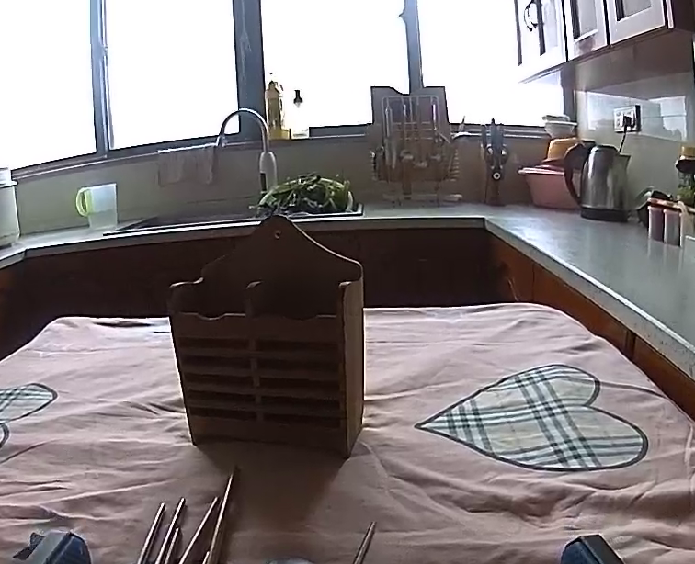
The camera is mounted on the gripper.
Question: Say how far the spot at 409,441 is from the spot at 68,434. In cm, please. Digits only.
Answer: 31.6

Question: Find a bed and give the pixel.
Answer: Not visible

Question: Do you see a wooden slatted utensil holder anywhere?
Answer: Yep

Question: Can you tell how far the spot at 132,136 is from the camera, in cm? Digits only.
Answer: 231.6

